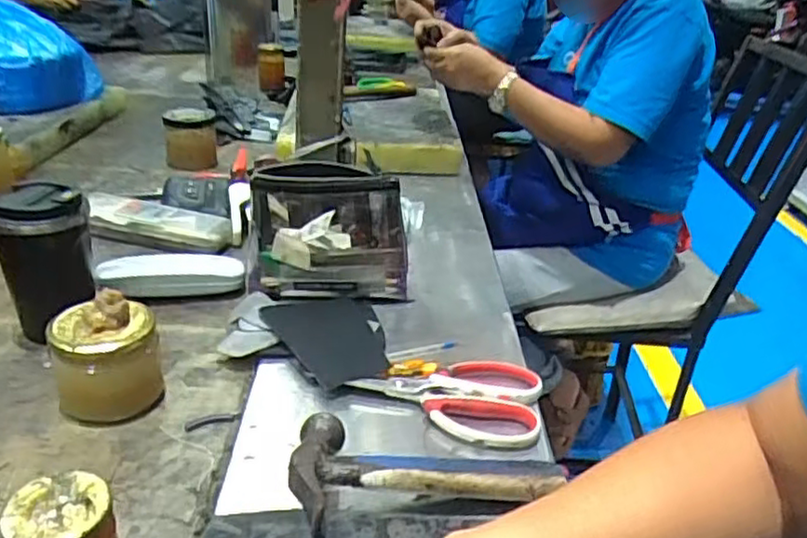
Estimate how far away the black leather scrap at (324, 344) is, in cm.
68.5
